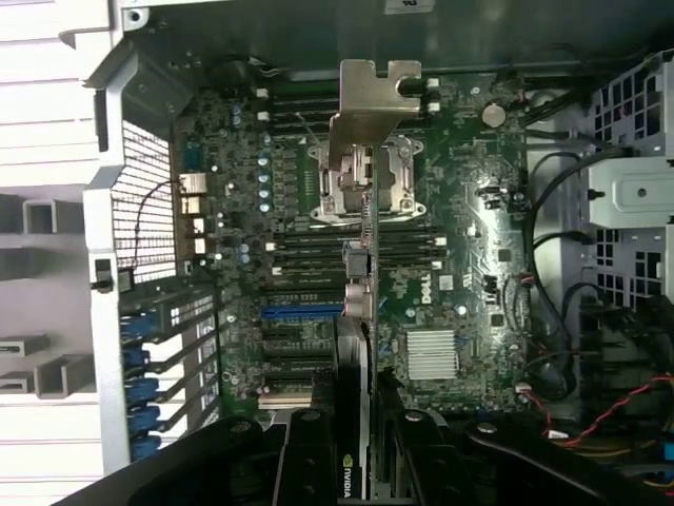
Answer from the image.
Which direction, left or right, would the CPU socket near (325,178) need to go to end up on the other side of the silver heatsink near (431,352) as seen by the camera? right
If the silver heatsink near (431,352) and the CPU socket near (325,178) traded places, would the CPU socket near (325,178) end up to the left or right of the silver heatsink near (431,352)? right
